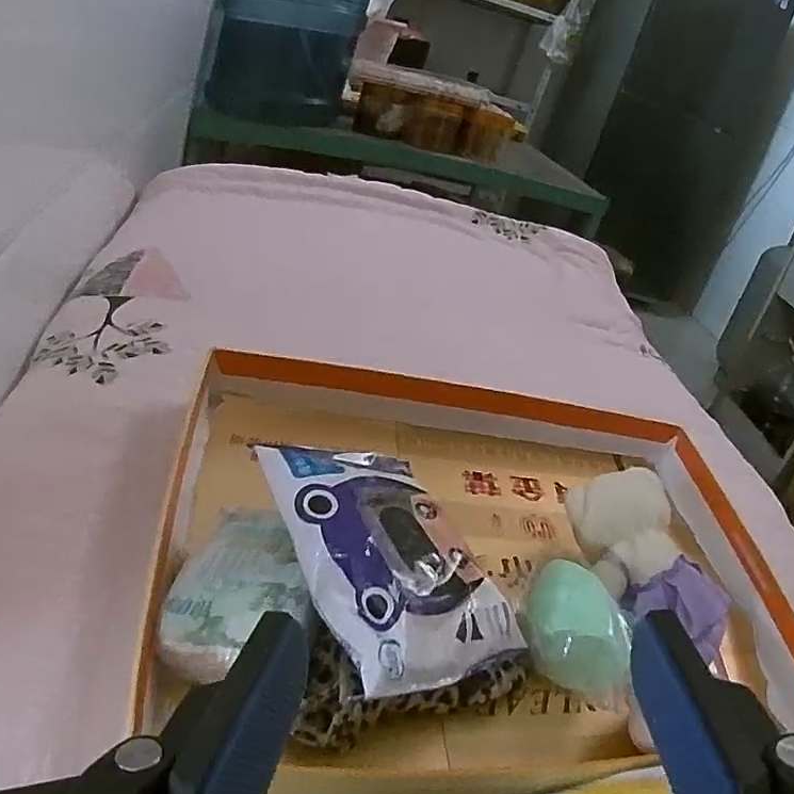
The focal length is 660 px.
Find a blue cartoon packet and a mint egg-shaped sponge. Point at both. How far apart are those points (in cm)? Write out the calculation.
Blue cartoon packet: at (386, 562), depth ≈ 21.5 cm
Mint egg-shaped sponge: at (572, 631), depth ≈ 24.0 cm
Offset across the image ≈ 7.4 cm
Depth offset = 24.0 - 21.5 = 2.5 cm
Straight-line distance = sqrt(offset across the image^2 + depth offset^2) = sqrt(7.4^2 + 2.5^2) = 7.8 cm
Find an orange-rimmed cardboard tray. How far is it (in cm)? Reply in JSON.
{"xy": [439, 397], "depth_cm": 37.2}
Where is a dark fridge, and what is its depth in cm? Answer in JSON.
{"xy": [679, 103], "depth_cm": 198.9}
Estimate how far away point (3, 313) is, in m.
0.300
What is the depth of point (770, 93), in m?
2.112
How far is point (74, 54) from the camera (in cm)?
31.0
